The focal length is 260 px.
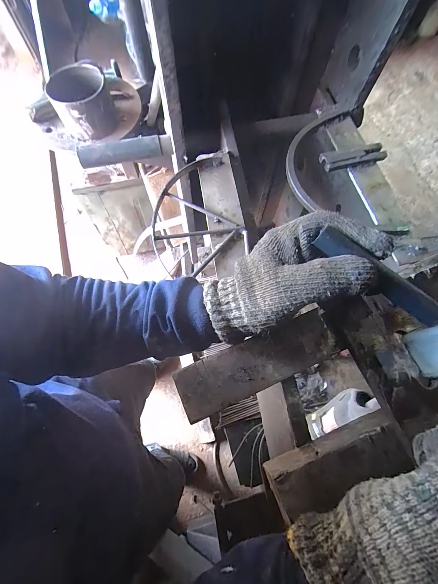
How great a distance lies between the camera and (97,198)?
0.956m

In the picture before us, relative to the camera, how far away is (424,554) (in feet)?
0.440

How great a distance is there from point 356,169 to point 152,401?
3.748 feet

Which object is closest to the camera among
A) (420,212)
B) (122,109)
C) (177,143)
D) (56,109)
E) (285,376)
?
(285,376)

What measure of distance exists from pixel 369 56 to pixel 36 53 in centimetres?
223.6

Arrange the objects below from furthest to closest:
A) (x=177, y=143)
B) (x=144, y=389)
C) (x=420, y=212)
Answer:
(x=420, y=212)
(x=144, y=389)
(x=177, y=143)

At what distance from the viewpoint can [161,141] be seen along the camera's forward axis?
0.448m

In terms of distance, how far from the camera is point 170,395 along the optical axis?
1.176m

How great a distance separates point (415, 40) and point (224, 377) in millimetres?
2783

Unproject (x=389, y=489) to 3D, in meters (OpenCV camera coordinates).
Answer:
(0.102, 0.119, 0.157)

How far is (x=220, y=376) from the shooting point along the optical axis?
247 mm

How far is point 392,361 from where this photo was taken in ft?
0.803

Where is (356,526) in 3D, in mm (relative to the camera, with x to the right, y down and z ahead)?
(84, 144, 161)

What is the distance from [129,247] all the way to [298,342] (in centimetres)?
117.7

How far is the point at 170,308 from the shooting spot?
9.74 inches

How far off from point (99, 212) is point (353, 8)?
3.072 feet

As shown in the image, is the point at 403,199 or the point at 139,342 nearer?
the point at 139,342

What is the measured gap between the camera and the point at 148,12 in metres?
0.627

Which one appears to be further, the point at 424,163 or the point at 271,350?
the point at 424,163

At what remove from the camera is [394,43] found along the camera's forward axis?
347mm

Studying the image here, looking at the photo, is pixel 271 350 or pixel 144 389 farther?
pixel 144 389

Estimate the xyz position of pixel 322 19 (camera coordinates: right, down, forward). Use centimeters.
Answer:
(15.6, -40.9, 39.3)

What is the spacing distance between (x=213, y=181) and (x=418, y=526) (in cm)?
38.6
